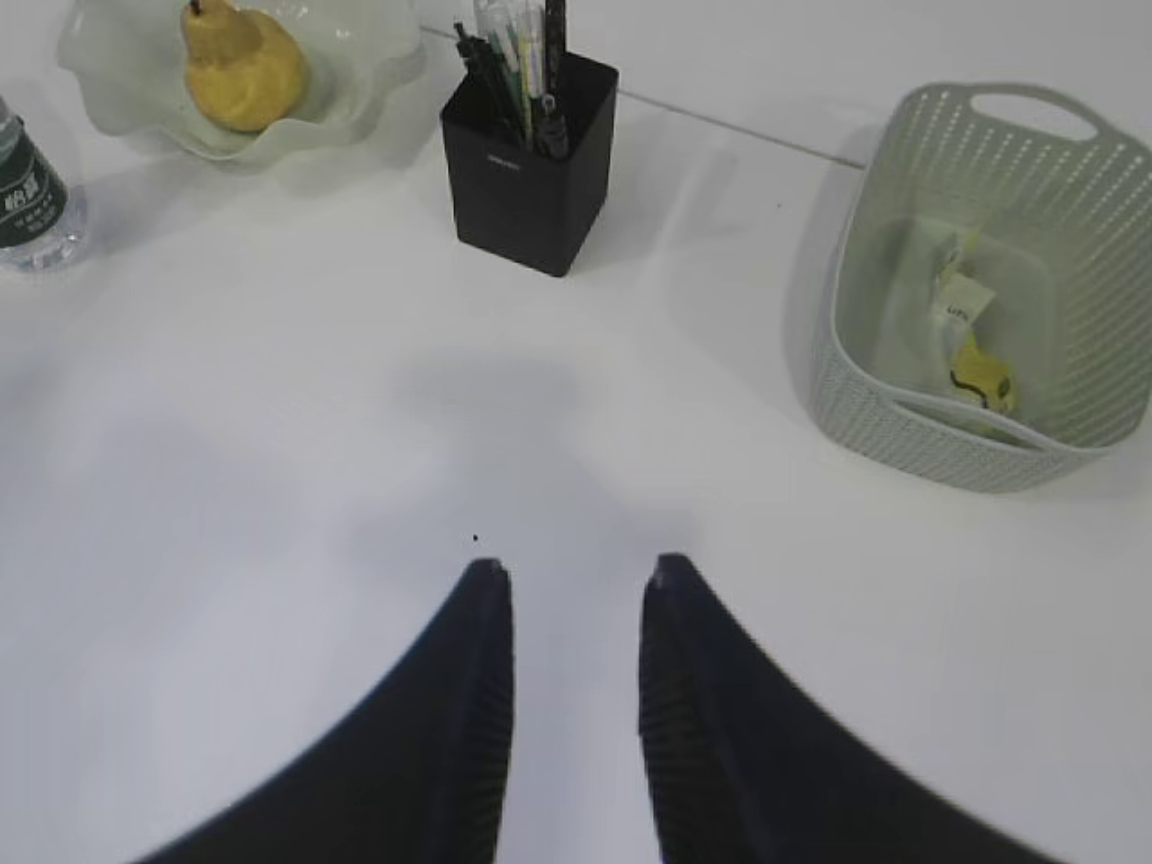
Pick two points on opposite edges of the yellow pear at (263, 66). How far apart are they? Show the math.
Actual size ~ 7.0 cm
Opposite edges: (188, 66), (306, 66)
Size in pixels = 306 - 188 = 118 px
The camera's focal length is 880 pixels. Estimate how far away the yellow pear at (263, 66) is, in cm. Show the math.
Depth = focal length * actual size / size in pixels = 880 * 7.0 / 118 = 52.2 cm
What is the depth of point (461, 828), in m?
0.076
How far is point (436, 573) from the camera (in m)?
0.453
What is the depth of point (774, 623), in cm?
44.4
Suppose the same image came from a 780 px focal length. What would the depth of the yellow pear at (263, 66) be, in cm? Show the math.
Depth = focal length * actual size / size in pixels = 780 * 7.0 / 118 = 46.3 cm
